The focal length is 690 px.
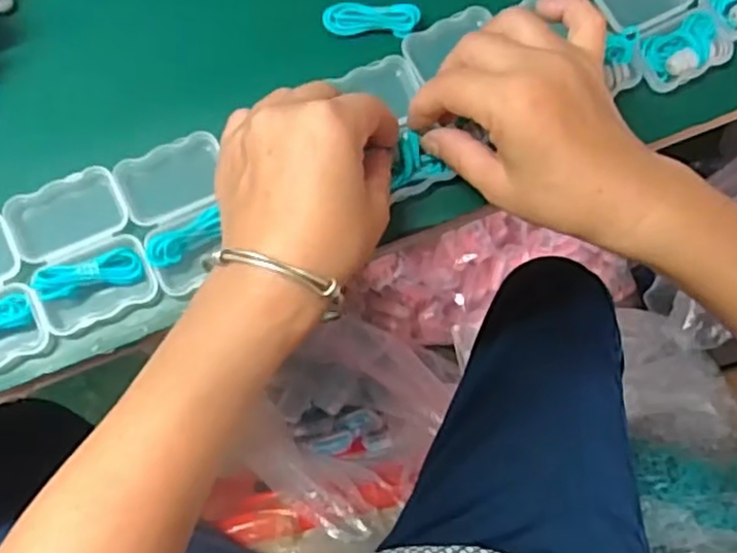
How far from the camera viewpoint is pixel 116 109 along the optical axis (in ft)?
1.30

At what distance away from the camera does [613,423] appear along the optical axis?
550 millimetres

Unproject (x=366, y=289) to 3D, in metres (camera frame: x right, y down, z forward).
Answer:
(-0.002, 0.020, 0.991)

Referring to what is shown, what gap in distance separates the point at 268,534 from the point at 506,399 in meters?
0.22

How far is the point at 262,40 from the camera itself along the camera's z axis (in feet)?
1.33

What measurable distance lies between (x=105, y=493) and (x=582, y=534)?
13.79 inches

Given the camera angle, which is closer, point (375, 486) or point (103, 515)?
point (103, 515)

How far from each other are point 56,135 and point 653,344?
923mm

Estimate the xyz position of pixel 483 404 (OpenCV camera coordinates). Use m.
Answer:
(0.093, 0.103, 0.552)

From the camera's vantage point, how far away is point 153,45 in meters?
0.40

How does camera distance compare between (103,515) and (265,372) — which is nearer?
(103,515)

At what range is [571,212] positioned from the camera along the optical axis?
313 millimetres

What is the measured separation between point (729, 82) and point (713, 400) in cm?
78.7

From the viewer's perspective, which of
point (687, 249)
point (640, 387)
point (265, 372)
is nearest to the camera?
point (265, 372)

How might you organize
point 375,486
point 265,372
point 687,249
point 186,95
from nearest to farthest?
point 265,372, point 687,249, point 186,95, point 375,486

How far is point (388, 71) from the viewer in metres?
0.39

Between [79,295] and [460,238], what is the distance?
2.288 ft

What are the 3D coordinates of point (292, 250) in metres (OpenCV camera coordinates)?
(-0.030, -0.010, 0.279)

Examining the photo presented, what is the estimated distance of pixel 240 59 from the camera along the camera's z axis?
0.41 m

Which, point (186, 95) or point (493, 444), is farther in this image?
point (493, 444)

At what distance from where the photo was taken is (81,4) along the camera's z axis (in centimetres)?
40.0

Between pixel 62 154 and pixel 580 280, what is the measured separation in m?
0.45

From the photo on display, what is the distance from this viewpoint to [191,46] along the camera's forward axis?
0.41m
